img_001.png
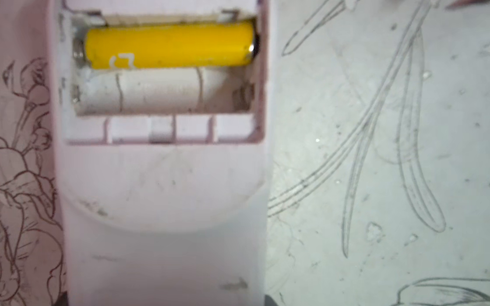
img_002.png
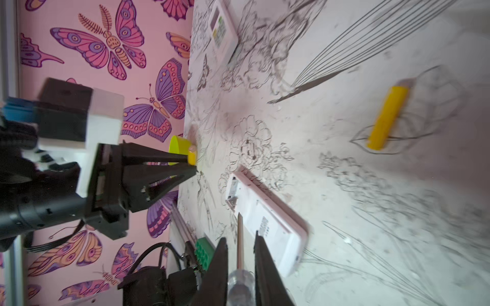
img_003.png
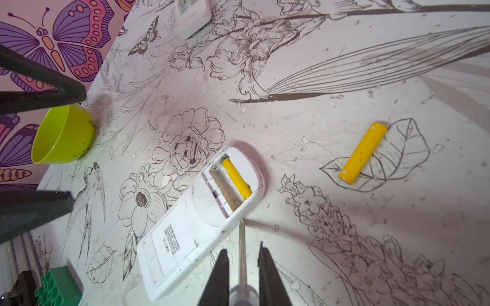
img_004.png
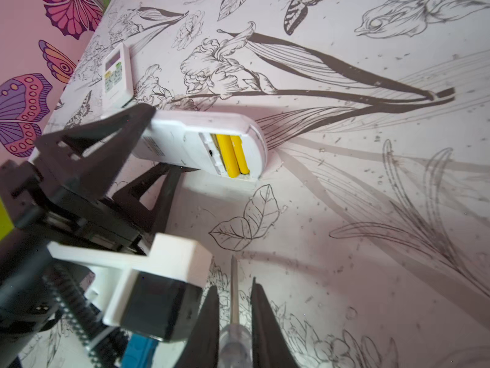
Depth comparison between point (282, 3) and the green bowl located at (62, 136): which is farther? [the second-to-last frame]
green bowl located at (62, 136)

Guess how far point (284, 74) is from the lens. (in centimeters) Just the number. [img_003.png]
18.8

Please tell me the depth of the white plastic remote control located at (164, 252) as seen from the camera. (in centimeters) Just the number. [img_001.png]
7.4

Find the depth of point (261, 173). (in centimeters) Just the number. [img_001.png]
7.5

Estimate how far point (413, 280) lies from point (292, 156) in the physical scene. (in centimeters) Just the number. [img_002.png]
12.5

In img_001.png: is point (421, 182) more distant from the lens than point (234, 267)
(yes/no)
yes

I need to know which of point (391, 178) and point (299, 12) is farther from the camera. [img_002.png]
point (299, 12)

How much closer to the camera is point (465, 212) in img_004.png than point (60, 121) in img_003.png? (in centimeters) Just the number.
22.1

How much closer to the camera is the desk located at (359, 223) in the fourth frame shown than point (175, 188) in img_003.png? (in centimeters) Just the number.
7.5

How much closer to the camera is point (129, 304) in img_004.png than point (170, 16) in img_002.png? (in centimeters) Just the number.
45.0

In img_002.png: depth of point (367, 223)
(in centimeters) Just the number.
13.7

